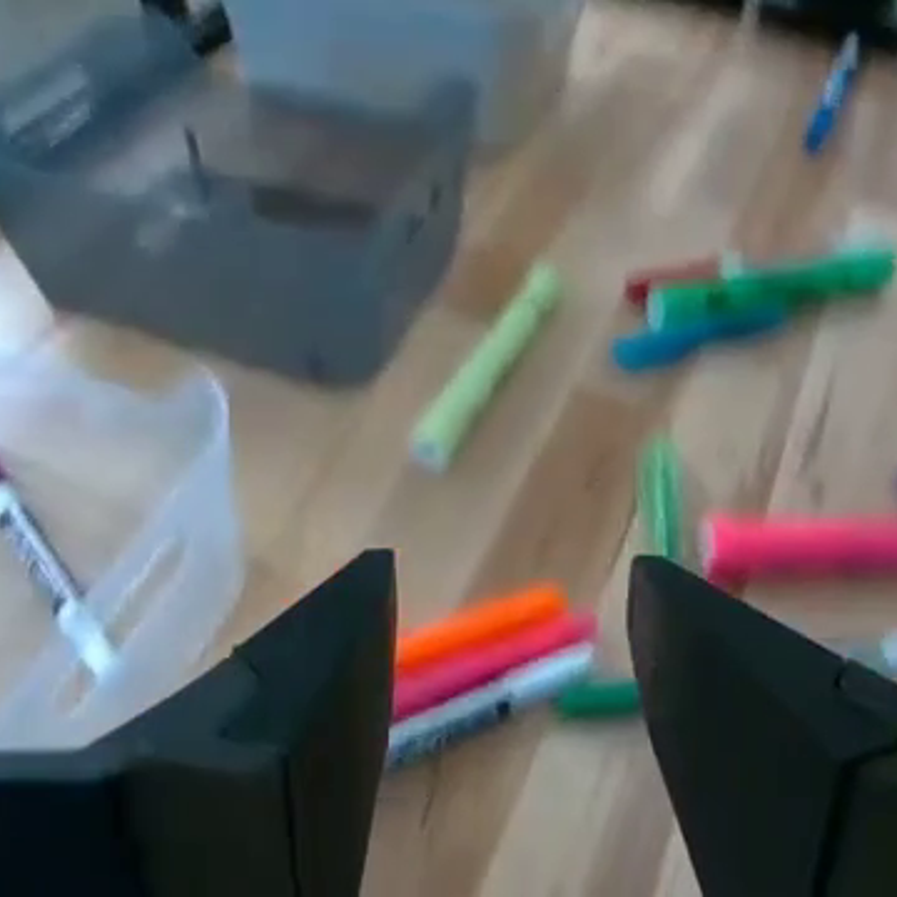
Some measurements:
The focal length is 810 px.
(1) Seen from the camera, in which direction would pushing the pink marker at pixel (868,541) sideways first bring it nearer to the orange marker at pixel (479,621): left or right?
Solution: left
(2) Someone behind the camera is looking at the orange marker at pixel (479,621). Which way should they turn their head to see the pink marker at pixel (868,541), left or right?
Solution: right
